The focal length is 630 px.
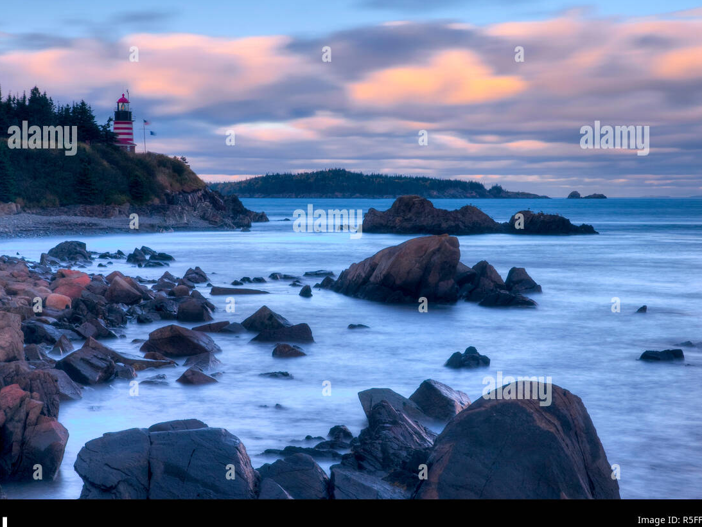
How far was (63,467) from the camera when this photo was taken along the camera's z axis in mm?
7391

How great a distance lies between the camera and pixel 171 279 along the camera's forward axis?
24.8 metres

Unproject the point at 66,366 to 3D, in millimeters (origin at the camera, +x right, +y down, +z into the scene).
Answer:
(-4909, 1769, 10708)

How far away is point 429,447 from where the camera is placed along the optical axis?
284 inches

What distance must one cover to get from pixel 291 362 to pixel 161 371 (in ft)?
9.89

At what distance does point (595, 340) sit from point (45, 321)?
14216 millimetres

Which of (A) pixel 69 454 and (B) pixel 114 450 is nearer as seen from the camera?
(B) pixel 114 450

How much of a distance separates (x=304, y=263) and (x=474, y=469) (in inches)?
1335

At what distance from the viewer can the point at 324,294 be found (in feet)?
81.8

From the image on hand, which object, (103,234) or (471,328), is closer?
(471,328)

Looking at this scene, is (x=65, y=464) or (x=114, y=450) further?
(x=65, y=464)

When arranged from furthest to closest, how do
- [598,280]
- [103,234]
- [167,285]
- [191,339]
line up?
[103,234] > [598,280] > [167,285] > [191,339]

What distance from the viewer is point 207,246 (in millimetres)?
50211

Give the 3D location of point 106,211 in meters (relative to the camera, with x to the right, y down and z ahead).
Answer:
(-26.82, -5.73, 67.89)

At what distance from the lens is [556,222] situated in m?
69.6

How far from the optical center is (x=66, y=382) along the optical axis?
9.93m

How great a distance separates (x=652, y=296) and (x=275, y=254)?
25901mm

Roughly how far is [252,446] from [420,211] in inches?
2345

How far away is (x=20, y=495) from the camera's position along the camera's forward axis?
6640 mm

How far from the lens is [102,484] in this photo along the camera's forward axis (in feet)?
18.2

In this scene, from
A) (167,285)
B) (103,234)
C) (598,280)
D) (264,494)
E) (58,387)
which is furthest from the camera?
(103,234)

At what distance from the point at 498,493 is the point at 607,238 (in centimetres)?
6470

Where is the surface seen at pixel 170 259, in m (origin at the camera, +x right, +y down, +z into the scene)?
(-10.87, -0.21, 37.50)
